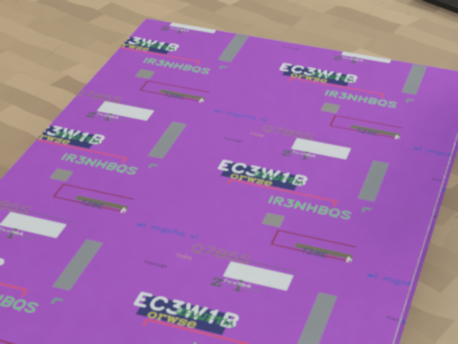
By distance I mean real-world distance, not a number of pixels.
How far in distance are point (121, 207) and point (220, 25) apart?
7.01 inches

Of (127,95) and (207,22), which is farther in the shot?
(207,22)

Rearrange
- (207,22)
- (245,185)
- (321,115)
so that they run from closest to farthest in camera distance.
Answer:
(245,185) < (321,115) < (207,22)

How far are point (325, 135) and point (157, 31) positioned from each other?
10.9 centimetres

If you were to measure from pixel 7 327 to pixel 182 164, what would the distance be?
3.98 inches

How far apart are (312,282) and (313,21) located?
21.9cm

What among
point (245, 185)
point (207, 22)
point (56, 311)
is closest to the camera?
point (56, 311)

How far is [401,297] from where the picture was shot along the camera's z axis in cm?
34.1

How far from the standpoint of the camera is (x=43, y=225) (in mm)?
368

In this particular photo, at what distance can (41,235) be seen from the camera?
36.4 centimetres

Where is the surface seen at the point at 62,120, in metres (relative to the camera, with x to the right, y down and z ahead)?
(-0.064, -0.020, 0.424)

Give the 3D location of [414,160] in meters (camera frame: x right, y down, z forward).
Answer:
(0.068, -0.004, 0.405)

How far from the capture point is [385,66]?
465 millimetres

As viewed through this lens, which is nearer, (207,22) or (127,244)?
(127,244)

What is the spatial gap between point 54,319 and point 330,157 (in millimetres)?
128

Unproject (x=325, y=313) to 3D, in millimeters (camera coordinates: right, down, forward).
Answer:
(29, 43, 334)

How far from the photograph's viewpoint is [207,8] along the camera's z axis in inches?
21.55

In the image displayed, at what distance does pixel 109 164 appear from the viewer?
39.9 centimetres

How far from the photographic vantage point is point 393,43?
0.520 metres

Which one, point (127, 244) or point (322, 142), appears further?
point (322, 142)

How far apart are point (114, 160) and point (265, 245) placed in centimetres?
7.3

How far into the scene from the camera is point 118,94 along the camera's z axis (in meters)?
0.441

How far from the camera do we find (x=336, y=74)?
45.8cm
